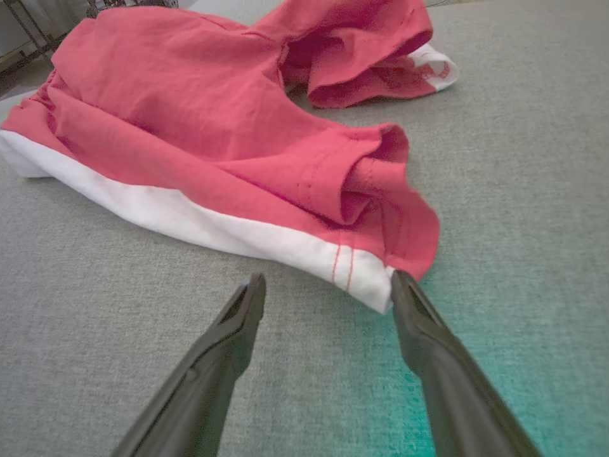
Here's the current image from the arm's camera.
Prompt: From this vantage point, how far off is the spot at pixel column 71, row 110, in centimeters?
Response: 17.8 centimeters

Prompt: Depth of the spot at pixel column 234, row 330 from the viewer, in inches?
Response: 3.2 inches

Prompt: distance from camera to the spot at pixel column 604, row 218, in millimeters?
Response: 113 millimeters

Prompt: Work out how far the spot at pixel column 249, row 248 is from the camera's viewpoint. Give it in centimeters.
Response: 13.3 centimeters

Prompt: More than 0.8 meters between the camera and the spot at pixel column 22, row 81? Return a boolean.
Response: True

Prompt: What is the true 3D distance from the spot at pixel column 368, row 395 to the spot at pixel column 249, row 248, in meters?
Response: 0.071 meters

